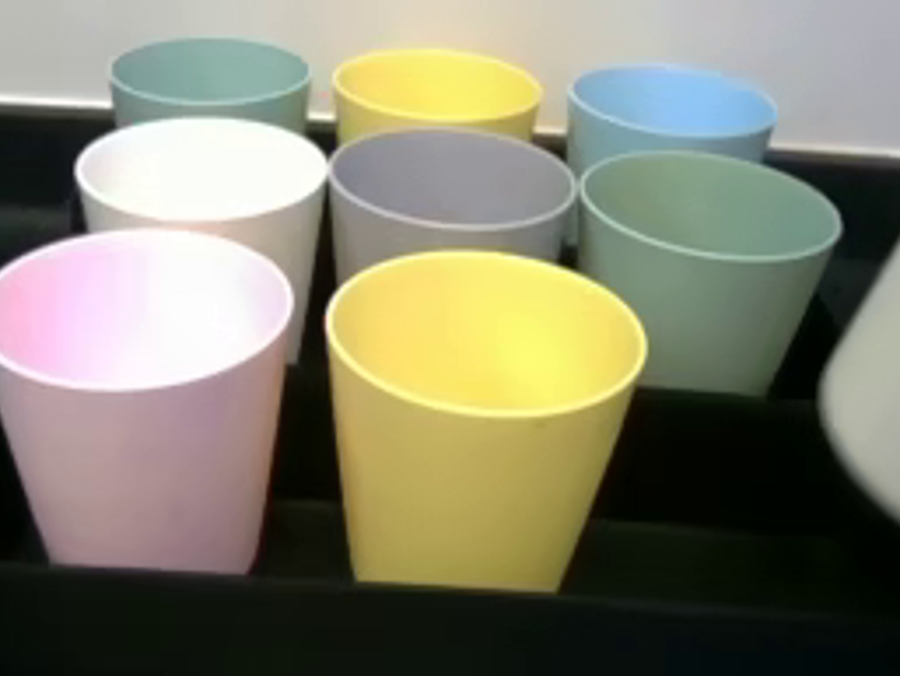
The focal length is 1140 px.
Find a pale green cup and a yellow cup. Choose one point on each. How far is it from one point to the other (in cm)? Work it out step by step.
Pale green cup: at (660, 257), depth ≈ 32.8 cm
Yellow cup: at (492, 348), depth ≈ 30.8 cm
Gap in the image plane ≈ 5.8 cm
Depth gap = 32.8 − 30.8 = 2.0 cm
Distance = √(gap in the image plane² + depth gap²) = √(5.8² + 2.0²) = 6.1 cm
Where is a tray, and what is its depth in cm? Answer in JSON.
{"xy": [677, 642], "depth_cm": 26.0}
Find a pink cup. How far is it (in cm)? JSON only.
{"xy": [131, 320], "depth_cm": 29.3}
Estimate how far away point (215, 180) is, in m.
0.362
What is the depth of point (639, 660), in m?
0.266
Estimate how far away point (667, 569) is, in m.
0.327
